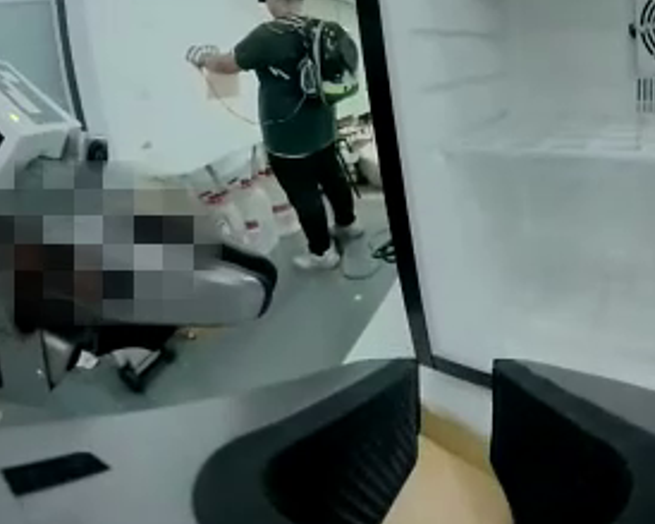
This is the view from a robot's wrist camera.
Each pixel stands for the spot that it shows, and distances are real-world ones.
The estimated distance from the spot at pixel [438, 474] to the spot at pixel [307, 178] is 1.915 m.
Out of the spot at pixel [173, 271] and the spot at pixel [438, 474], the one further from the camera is the spot at pixel [438, 474].
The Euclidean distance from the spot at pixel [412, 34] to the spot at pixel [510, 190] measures 0.215 m.
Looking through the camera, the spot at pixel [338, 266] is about 2.247 m away.
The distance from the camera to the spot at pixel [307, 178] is 2.055 m.
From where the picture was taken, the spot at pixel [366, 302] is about 1.872 m away.
